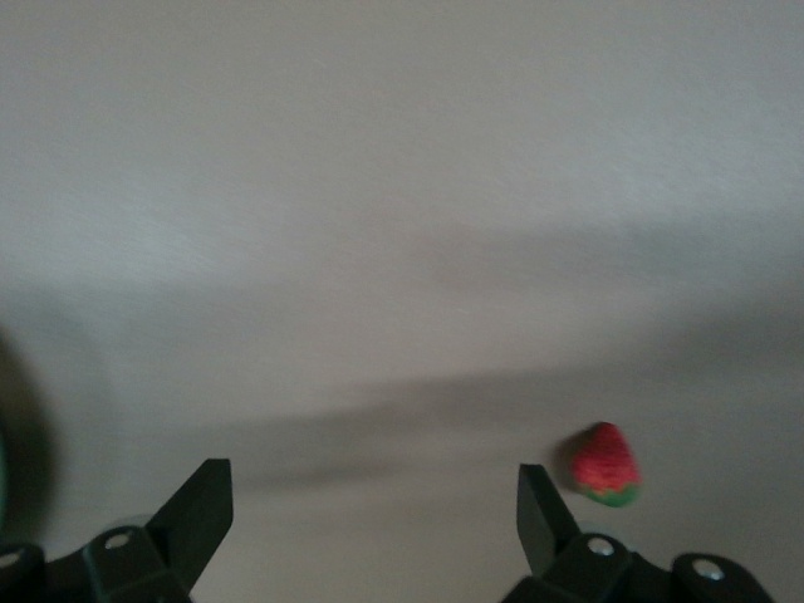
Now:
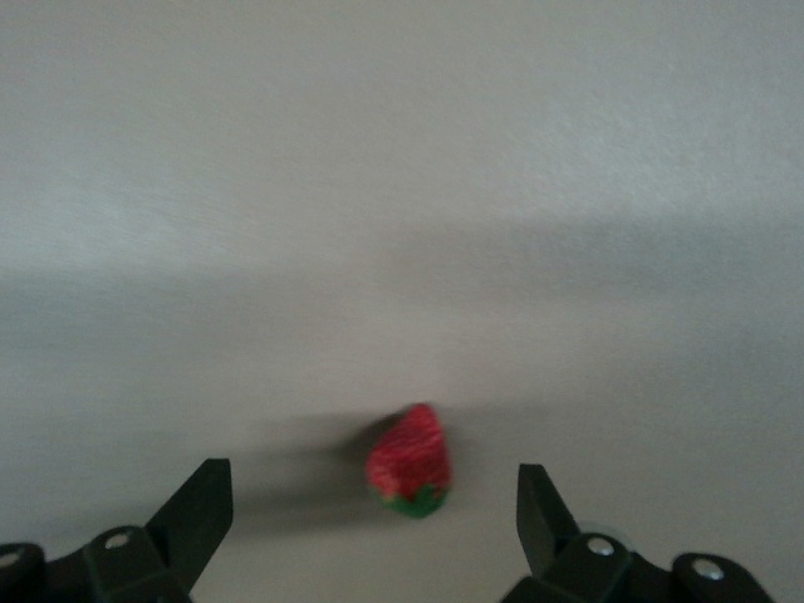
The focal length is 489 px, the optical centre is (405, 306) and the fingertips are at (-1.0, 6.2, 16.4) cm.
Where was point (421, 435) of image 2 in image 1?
[616, 445]
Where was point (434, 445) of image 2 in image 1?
[629, 453]
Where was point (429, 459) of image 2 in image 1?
[625, 464]
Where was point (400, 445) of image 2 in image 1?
[602, 453]
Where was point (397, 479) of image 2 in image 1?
[607, 479]
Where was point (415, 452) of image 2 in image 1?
[615, 459]
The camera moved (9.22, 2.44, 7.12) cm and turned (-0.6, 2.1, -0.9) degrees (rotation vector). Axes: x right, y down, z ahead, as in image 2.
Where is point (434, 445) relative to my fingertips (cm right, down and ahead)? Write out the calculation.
In image 1: (629, 453)
Lens distortion: small
With the camera's turn undone = (629, 453) rotated by (0.6, -2.1, 0.9) degrees = (605, 448)
Parallax in x = 605 - 434 = 171 px
Pixels from centre = 605 - 405 = 200 px
Depth = (focal length * move right - pixels from centre * move ahead) / parallax = (489 * 9.22 - 200 * 7.12) / 171 = (4508.58 - 1424) / 171 = 3084.58 / 171 = 18.0 cm
Right of the camera = (x - centre x) * depth / focal length = (434 - 405) * 18.0 / 489 = 1.1 cm
Down from the camera = (y - centre y) * depth / focal length = (445 - 306) * 18.0 / 489 = 5.1 cm
Offset = (right, down, depth) - fingertips = (1.1, 5.1, 18.0) - (-1.0, 6.2, 16.4) = (2.1, -1.1, 1.6) cm
Between the fingers? no
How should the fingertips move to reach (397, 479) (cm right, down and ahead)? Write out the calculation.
In image 1: (607, 479)
Lens distortion: small
With the camera's turn undone = (607, 479) rotated by (0.6, -2.1, 0.9) degrees = (583, 474)
Parallax in x = 583 - 397 = 186 px
Pixels from centre = 583 - 405 = 178 px
Depth = (focal length * move right - pixels from centre * move ahead) / parallax = (489 * 9.22 - 178 * 7.12) / 186 = (4508.58 - 1267.36) / 186 = 3241.22 / 186 = 17.4 cm
Right of the camera = (x - centre x) * depth / focal length = (397 - 405) * 17.4 / 489 = -0.3 cm
Down from the camera = (y - centre y) * depth / focal length = (479 - 306) * 17.4 / 489 = 6.2 cm
Offset = (right, down, depth) - fingertips = (-0.3, 6.2, 17.4) - (-1.0, 6.2, 16.4) = (0.7, 0.0, 1.0) cm
Between the fingers? maybe
